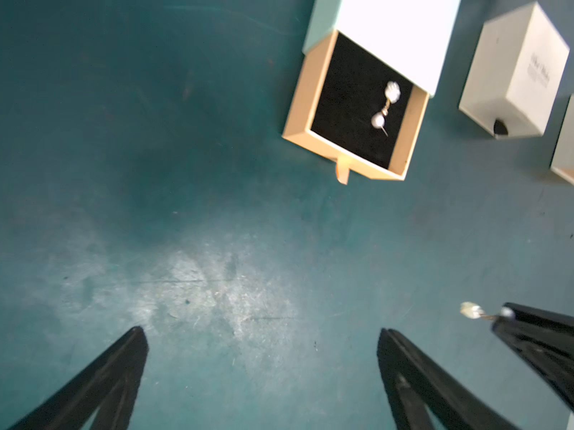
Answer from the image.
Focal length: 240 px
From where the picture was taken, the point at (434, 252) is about 10.3 inches away.
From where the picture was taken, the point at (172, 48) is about 5.1 inches away.
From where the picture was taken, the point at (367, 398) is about 9.8 inches away.
